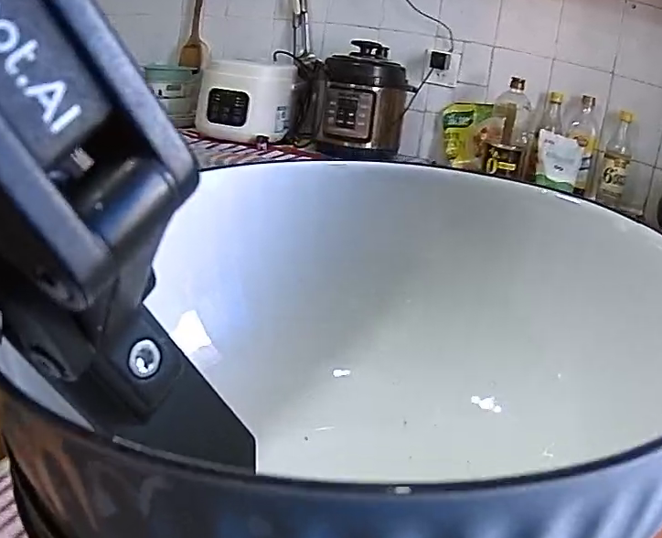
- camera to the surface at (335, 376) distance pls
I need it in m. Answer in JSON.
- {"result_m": 0.150}
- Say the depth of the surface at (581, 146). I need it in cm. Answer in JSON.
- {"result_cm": 157.5}
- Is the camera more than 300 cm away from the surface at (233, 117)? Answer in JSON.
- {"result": false}
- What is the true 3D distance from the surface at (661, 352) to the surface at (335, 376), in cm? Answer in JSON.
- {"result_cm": 7.1}
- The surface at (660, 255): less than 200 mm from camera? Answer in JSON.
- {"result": true}
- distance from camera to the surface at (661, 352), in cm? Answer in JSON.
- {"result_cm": 10.7}
